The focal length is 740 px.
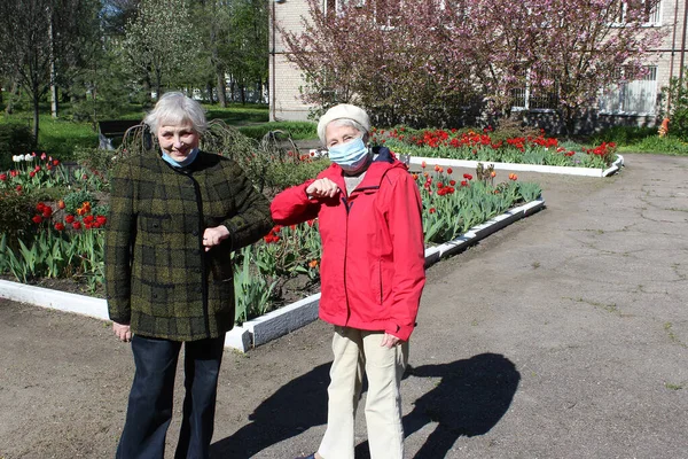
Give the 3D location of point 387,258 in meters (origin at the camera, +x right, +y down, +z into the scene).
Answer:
(0.18, 0.12, 3.05)

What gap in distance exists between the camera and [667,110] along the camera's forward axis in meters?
23.7

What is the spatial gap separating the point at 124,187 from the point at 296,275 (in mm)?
3756

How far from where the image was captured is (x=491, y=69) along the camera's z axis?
22.2 metres

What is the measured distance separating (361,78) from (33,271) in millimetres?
18828

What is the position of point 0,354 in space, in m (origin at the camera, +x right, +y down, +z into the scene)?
(-2.38, 0.86, 5.10)

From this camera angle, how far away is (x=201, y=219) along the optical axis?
10.3ft

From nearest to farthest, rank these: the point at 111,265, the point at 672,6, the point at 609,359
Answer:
the point at 111,265 < the point at 609,359 < the point at 672,6

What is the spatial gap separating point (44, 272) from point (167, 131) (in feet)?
13.7

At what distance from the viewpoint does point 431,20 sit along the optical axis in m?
22.5

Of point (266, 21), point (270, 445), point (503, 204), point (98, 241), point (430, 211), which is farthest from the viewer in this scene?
point (266, 21)

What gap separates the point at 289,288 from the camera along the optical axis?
20.9ft

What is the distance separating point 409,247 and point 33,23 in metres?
16.6

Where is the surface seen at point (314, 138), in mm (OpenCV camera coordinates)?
(-976, -3043, 24578)

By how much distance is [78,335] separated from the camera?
5.46 meters

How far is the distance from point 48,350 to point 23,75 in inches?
555

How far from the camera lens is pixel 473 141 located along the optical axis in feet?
55.5

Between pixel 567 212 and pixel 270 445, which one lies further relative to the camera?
pixel 567 212

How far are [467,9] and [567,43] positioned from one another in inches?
136

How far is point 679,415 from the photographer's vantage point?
421 centimetres

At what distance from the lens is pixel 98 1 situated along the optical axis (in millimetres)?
25328

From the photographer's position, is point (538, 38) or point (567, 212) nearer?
point (567, 212)
